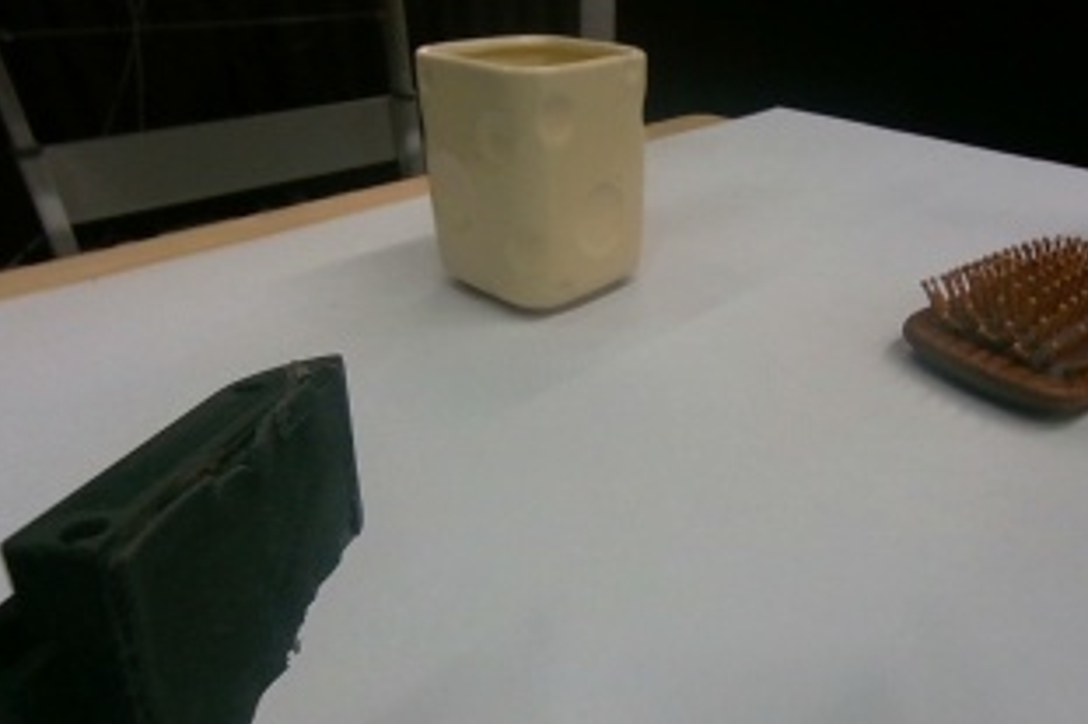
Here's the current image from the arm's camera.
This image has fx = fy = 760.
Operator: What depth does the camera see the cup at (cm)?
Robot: About 31.5 centimetres
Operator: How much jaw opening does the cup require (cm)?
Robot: About 9.8 centimetres
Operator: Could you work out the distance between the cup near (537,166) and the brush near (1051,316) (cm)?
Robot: About 21.8 centimetres
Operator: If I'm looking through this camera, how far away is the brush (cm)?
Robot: About 30.4 centimetres
